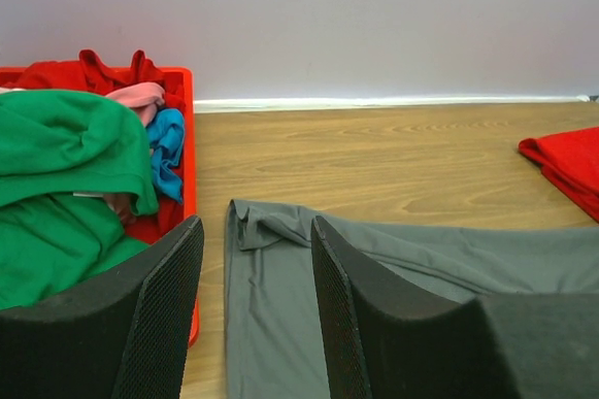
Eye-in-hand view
How much more forward travel do the fingers need to be level with the grey cloth at pixel [274, 350]? I need it in cm.

Around 4.7 cm forward.

Could you tell me how far to the left or right the grey cloth at pixel [274, 350] is from the fingers? I need it in cm.

0.9 cm to the right or so.

